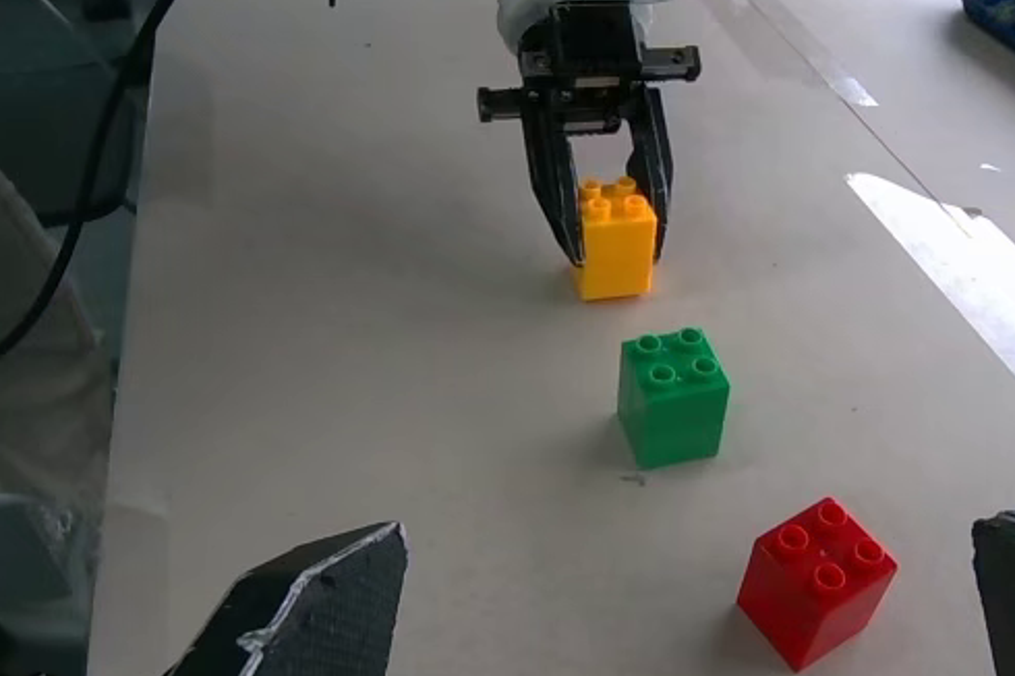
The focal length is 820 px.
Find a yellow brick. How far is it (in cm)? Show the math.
Pixel: (620, 220)
Endpoints: (612, 297), (620, 179)
Span in pixels = sqrt((620 - 612)**2 + (297 - 179)**2) = 118 px
Actual span ~ 4.8 cm
Depth = focal length * actual span / span in pixels = 820 * 4.8 / 118 = 33.4 cm
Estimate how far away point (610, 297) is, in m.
0.35
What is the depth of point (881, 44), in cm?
54.6
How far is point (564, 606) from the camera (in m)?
0.26
